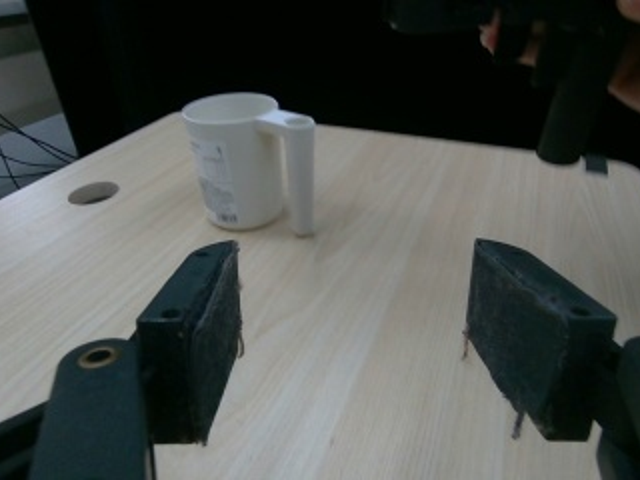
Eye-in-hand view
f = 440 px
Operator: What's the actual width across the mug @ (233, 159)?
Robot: 3.6 inches
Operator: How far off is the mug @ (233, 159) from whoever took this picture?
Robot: 13.0 inches
